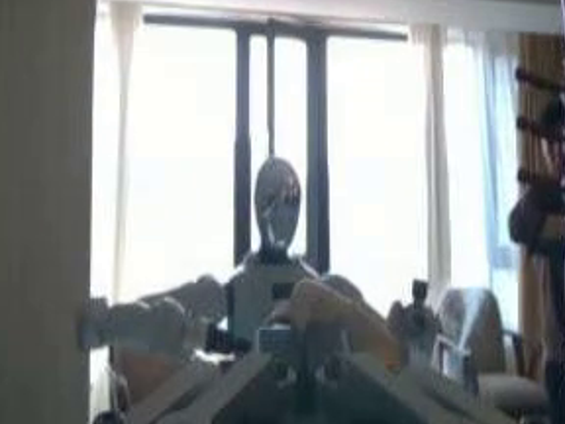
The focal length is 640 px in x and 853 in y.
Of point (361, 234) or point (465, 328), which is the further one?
point (361, 234)

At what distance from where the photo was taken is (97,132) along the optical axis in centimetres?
390.4

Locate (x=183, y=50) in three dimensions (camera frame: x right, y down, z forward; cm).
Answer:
(-74.9, -92.2, 476.1)

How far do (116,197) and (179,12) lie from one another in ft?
3.869

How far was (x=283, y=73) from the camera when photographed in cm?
501.0

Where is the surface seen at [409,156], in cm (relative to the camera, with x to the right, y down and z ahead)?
(102.9, -34.9, 521.4)

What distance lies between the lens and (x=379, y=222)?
5.135m

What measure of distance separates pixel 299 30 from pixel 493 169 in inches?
69.62

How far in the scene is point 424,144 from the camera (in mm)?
5066

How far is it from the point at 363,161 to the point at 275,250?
3229mm

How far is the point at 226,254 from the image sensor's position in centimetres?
465.4

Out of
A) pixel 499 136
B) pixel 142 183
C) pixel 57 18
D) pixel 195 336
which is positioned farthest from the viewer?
pixel 499 136

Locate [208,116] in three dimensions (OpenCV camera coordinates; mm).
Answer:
(-556, -545, 4801)

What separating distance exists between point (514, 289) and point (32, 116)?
12.074 ft

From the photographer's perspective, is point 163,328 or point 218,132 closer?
point 163,328

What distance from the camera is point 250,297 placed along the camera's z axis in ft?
6.426

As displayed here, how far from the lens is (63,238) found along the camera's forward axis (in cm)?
337.4

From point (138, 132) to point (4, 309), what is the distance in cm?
161.0

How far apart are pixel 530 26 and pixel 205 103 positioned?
97.41 inches

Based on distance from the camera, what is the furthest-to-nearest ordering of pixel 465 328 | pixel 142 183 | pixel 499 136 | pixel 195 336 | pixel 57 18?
pixel 499 136, pixel 142 183, pixel 465 328, pixel 57 18, pixel 195 336

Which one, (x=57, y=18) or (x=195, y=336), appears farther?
(x=57, y=18)

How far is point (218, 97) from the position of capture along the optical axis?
4.834 metres

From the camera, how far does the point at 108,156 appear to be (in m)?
4.355
